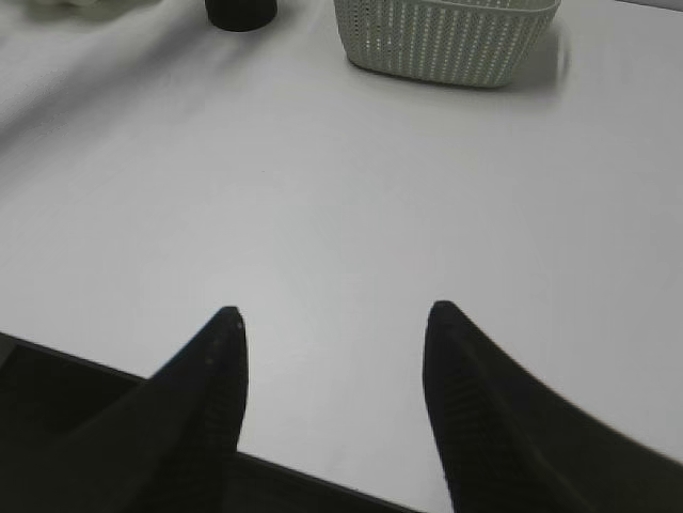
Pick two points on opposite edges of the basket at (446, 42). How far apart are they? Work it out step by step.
Actual span ≈ 17.6 cm
Edge pixels: (343, 43), (535, 43)
Span in pixels = 535 - 343 = 192 px
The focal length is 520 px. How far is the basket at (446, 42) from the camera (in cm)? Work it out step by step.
Depth = focal length · actual span / span in pixels = 520 · 17.6 / 192 = 47.7 cm
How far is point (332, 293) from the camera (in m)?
0.380
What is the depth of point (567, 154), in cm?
46.2
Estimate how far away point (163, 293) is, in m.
0.380
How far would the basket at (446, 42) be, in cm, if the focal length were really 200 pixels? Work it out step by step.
Depth = focal length · actual span / span in pixels = 200 · 17.6 / 192 = 18.3 cm
